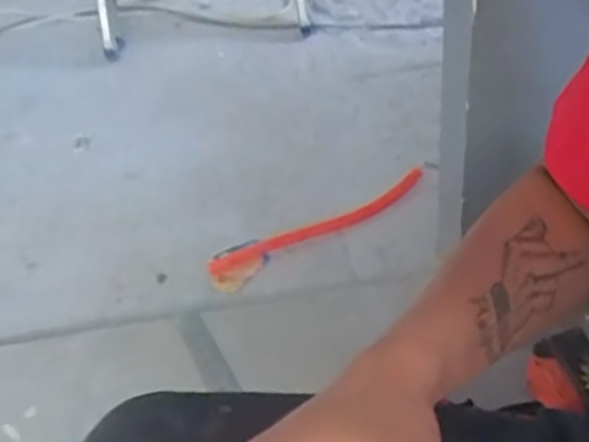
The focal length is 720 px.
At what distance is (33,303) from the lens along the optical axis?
1.060 meters

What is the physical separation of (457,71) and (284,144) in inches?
25.05

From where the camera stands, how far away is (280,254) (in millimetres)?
1111

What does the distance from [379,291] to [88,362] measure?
16.13 inches

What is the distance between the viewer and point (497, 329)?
388 mm

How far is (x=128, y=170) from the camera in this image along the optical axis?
127.4cm

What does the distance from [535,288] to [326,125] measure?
3.115 feet

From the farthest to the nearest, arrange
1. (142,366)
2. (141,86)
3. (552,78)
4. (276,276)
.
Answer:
(141,86), (276,276), (142,366), (552,78)

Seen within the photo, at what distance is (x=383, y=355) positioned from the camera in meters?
0.327

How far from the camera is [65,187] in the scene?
1234mm

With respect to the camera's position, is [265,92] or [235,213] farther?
[265,92]

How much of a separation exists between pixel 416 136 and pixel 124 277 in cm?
55.1

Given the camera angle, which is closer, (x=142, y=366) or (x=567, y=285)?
(x=567, y=285)

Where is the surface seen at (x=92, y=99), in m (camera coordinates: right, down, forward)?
(-0.419, -0.252, 1.497)

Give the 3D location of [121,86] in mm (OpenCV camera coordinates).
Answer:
(-360, -281, 1505)

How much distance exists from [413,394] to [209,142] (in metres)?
1.068

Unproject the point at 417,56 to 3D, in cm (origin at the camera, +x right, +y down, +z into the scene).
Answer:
(25.0, -33.4, 145.4)

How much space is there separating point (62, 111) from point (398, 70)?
0.682 m

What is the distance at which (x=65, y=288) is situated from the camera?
1070mm

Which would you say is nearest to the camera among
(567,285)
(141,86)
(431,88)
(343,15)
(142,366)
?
(567,285)

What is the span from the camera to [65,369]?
3.076 ft

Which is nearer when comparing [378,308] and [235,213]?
[378,308]

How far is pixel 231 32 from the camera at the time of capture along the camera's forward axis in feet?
5.361
